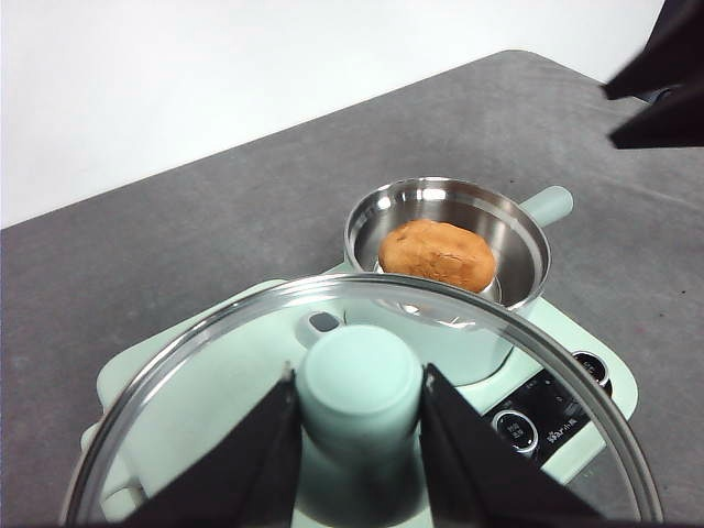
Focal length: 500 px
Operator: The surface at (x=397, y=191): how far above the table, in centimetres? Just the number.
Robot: 13.7
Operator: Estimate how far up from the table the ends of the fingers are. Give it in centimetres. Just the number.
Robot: 29.2
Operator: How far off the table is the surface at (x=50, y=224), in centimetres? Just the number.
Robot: 0.0
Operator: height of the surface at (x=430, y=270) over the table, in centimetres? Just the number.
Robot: 12.8
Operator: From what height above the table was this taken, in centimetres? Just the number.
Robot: 40.0
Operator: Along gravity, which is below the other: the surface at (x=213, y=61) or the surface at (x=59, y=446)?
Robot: surface at (x=59, y=446)
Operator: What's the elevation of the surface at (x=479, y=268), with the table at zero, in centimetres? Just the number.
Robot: 13.1
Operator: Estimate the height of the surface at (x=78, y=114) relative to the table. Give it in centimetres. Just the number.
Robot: 10.3
